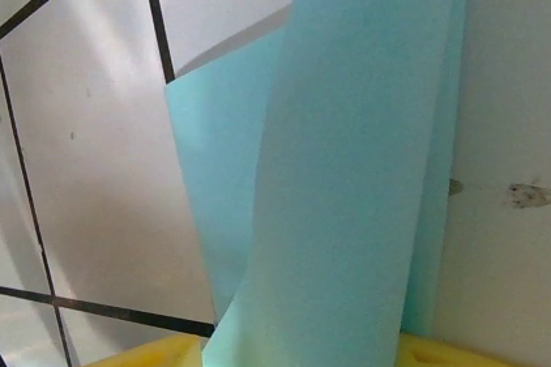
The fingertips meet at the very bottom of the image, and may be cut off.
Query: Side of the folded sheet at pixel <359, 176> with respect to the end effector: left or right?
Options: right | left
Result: right
